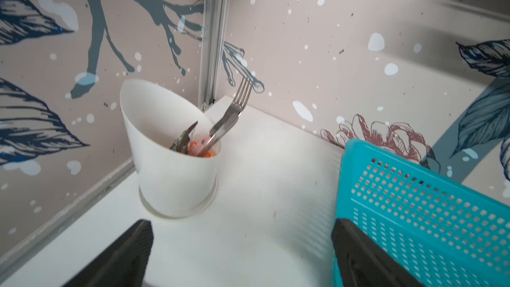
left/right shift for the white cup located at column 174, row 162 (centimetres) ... left: 7.5
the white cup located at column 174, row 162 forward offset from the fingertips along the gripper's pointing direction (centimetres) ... 10.2
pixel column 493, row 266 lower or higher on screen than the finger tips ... lower
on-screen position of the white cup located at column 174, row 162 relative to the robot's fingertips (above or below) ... above
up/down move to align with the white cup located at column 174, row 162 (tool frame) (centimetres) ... down: 4.7
